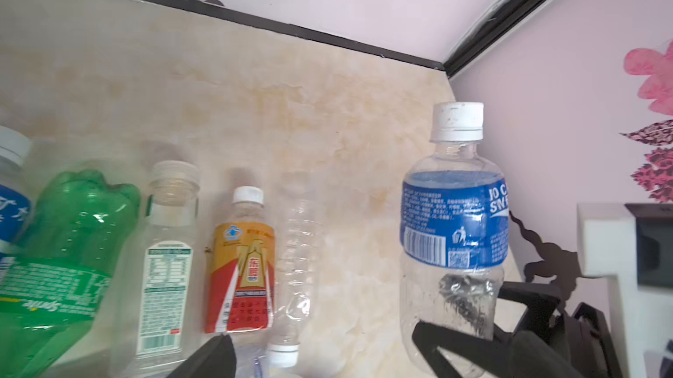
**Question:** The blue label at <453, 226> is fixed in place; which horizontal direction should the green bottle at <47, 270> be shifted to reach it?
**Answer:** right

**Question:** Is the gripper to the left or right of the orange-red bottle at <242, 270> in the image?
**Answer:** right

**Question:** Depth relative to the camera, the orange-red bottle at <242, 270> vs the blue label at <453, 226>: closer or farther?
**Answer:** farther

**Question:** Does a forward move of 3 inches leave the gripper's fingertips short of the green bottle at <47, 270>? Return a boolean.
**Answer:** true

